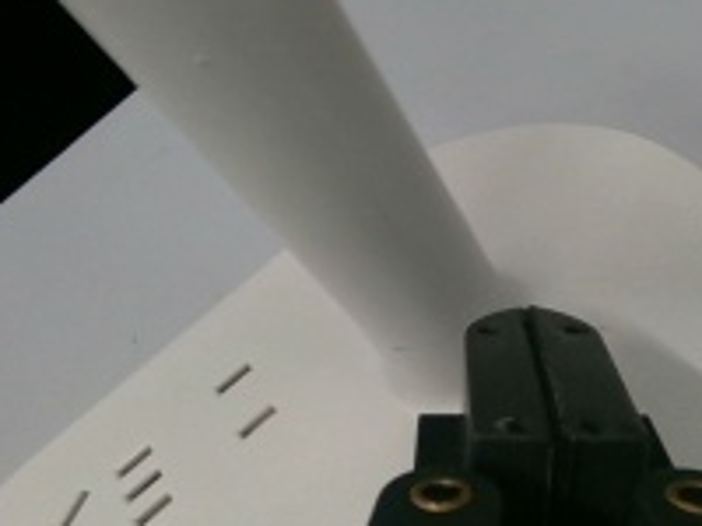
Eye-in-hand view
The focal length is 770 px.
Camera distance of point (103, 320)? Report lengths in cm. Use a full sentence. Measured from the camera, point (103, 320) is 23.6 centimetres away.
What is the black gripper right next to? The black gripper is right next to the lower end of a thick white tube-like shape.
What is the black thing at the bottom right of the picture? A robot gripper
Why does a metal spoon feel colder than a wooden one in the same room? Metal conducts heat away from your hand faster than wood does.
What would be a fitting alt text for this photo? A black gripper points toward a thick white tube-like shape beside a pale surface with short dark slots.
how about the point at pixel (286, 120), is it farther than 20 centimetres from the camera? no
